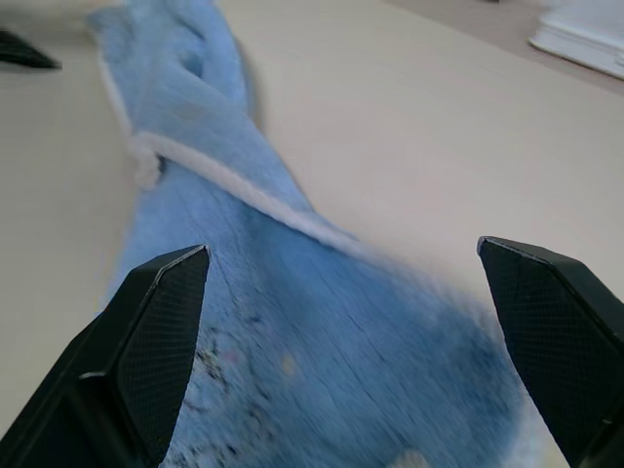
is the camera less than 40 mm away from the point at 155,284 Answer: no
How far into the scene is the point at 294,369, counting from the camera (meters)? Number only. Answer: 0.130
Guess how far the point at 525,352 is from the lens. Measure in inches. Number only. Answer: 3.2
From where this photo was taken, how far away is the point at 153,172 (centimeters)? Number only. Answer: 18.5
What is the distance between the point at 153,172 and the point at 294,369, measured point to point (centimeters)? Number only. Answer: 11.7
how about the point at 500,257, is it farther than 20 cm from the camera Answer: no
